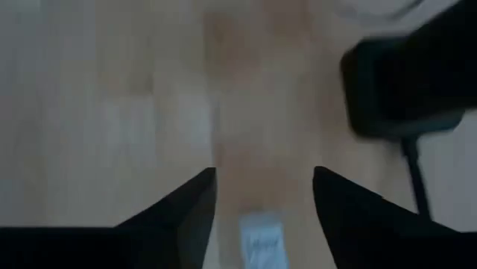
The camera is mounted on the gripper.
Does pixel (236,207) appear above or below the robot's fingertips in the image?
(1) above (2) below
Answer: (2) below
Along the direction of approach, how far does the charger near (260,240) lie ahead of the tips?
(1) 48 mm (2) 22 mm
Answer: (2) 22 mm
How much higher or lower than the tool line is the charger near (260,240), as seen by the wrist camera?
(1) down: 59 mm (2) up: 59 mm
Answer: (1) down: 59 mm
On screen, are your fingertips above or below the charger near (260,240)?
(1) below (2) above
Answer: (2) above
